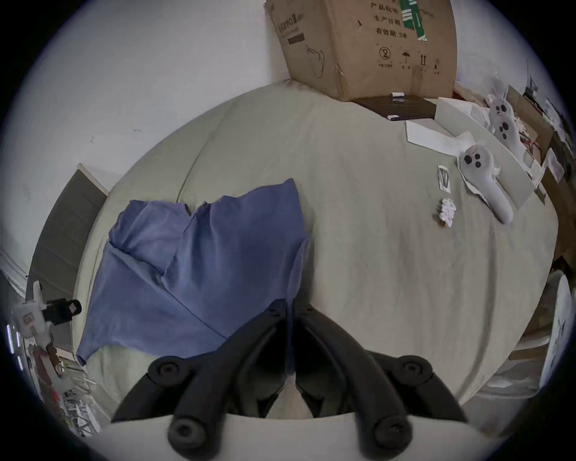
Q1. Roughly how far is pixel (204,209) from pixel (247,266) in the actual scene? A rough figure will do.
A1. Roughly 11 cm.

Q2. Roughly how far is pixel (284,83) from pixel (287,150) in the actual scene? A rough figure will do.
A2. Roughly 64 cm.

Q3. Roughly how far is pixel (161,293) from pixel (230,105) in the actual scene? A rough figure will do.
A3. Roughly 76 cm.

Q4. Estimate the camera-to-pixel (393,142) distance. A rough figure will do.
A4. Roughly 22 cm.

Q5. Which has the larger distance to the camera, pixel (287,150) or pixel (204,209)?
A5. Pixel (287,150).

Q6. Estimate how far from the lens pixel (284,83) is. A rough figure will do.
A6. Roughly 60 cm.

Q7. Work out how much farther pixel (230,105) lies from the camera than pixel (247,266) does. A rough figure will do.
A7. Roughly 42 cm.

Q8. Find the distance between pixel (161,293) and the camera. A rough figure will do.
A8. Roughly 18 cm.

